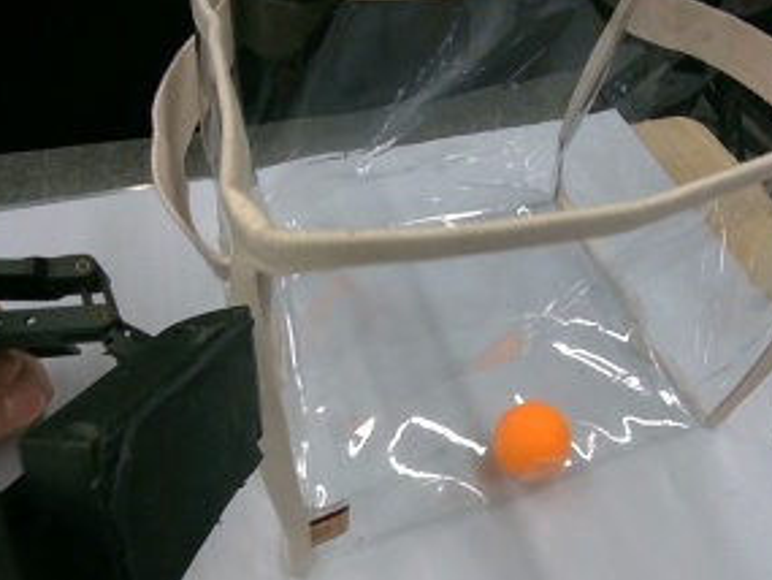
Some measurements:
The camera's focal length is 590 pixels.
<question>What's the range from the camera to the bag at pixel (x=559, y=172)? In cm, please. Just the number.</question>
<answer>42.9</answer>
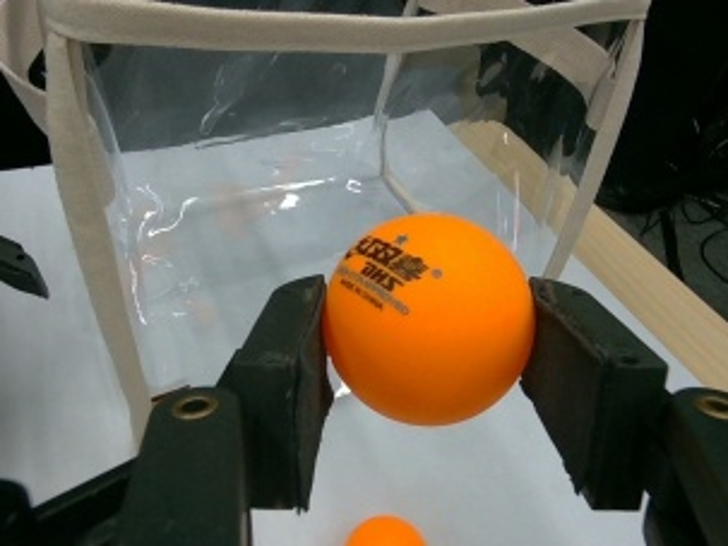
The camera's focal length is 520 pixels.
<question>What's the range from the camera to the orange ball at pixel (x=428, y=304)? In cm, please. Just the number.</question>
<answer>7.0</answer>
